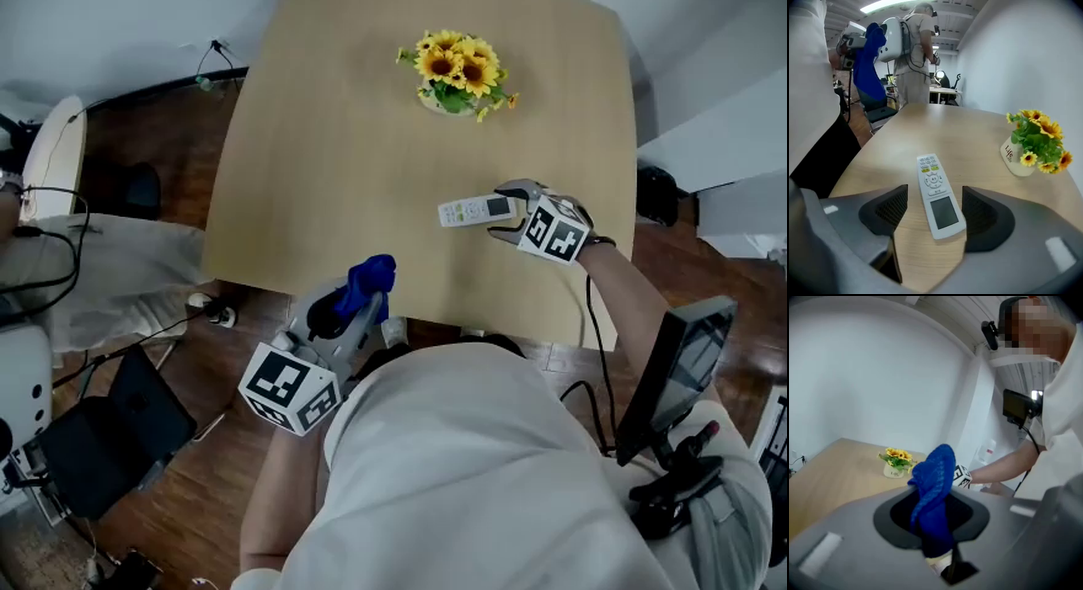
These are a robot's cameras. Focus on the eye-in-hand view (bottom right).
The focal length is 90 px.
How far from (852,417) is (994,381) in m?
2.15

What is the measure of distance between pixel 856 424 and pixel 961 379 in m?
1.51

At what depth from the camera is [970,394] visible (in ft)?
3.58

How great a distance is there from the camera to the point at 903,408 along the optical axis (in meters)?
0.85

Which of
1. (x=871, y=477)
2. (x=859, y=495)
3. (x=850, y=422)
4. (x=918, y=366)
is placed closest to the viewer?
(x=859, y=495)

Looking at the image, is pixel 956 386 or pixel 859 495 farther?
pixel 956 386

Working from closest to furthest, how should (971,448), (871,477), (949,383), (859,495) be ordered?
(859,495) → (871,477) → (949,383) → (971,448)

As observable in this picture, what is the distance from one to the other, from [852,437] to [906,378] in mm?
840

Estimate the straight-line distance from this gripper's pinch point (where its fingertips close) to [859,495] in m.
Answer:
0.37

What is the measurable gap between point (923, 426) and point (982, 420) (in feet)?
3.00

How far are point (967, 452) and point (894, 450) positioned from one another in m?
1.04

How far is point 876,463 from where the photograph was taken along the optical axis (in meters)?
0.51

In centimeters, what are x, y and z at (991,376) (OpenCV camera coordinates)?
(99.2, -112.4, 116.4)

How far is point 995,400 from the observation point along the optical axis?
1.81 meters

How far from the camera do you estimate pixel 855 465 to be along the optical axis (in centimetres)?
38.7

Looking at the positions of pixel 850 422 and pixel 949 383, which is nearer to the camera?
pixel 850 422

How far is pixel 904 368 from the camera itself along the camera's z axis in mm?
712

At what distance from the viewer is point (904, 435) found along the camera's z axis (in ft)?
3.11

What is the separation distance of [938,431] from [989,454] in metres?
1.06

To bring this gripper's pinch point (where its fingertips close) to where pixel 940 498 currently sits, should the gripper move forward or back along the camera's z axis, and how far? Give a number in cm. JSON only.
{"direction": "back", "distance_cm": 3.3}

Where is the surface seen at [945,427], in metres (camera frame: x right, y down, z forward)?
(0.136, -0.215, 1.218)

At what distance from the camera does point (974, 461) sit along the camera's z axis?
1.57m

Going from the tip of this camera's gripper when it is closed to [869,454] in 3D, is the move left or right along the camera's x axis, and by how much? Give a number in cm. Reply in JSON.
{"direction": "left", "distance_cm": 53.0}

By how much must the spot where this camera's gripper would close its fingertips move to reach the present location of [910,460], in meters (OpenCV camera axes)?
(-0.137, 0.049, 0.362)

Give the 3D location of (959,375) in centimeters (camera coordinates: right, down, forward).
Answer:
(38.8, -101.3, 110.7)

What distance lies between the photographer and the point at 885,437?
831mm

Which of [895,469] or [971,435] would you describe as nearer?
[895,469]
